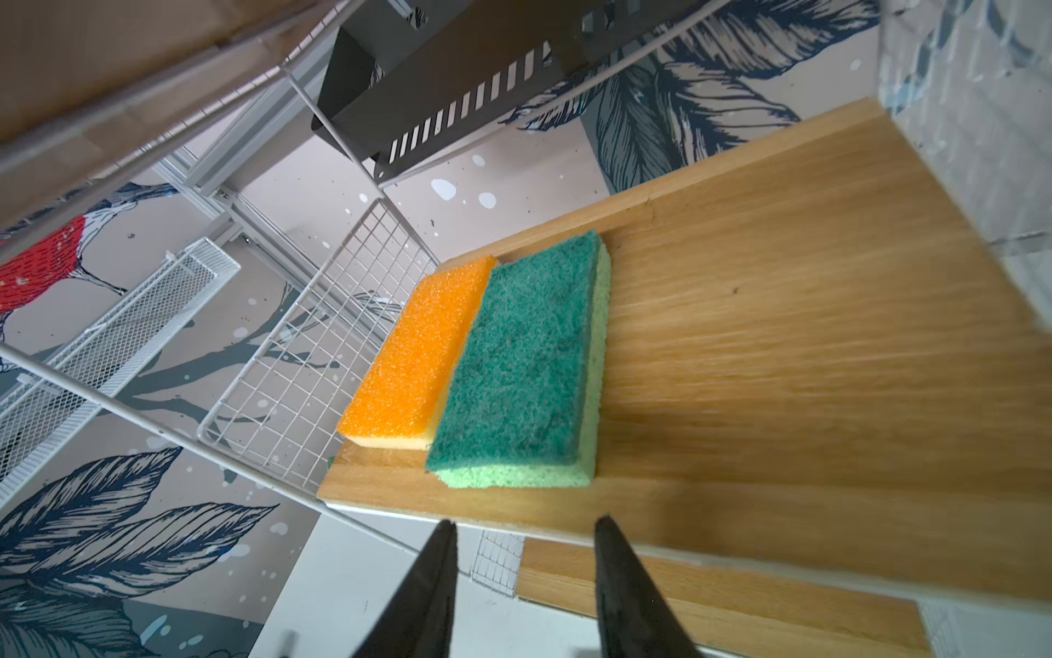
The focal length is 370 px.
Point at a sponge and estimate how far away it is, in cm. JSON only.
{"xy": [520, 419], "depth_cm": 13.9}
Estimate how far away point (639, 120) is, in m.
0.378
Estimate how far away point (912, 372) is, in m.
0.100
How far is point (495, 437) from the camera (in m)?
0.141
